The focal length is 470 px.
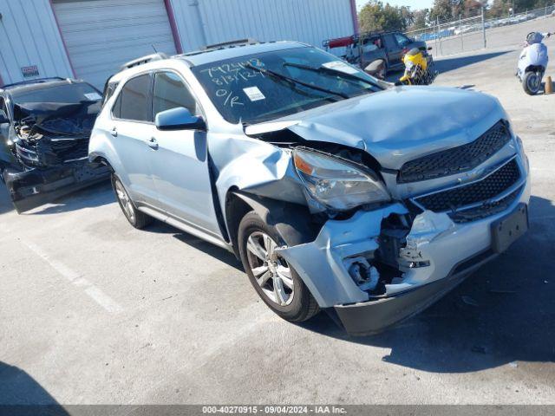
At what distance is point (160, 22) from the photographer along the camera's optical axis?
15.4 meters

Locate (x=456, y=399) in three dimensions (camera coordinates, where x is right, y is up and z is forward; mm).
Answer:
(928, -991, 2438)

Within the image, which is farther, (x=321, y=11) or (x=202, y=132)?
(x=321, y=11)

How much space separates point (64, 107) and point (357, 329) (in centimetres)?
807

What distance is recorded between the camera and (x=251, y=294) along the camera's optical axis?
3.86 m

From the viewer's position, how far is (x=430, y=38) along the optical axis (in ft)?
113

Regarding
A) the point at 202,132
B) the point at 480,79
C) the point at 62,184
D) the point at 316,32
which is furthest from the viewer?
the point at 316,32

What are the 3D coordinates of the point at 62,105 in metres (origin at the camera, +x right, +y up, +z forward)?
(-4.07, 1.94, 8.88)

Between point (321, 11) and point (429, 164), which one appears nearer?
point (429, 164)

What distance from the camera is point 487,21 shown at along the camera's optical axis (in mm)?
42562

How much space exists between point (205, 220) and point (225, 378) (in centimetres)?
138

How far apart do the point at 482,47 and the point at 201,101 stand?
24.0 meters

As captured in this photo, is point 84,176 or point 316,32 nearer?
point 84,176

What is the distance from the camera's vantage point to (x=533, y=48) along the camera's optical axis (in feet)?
31.0

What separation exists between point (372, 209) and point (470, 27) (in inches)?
1367

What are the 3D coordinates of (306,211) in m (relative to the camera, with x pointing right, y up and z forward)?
(0.18, -0.02, 2.88)

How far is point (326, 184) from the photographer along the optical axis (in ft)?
8.93

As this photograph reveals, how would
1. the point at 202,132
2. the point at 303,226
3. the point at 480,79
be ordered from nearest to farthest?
1. the point at 303,226
2. the point at 202,132
3. the point at 480,79

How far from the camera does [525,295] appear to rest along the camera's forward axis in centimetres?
315

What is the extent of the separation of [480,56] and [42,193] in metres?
17.7

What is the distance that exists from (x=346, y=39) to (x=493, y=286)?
15.6m

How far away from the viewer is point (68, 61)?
43.1 ft

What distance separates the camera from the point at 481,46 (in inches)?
959
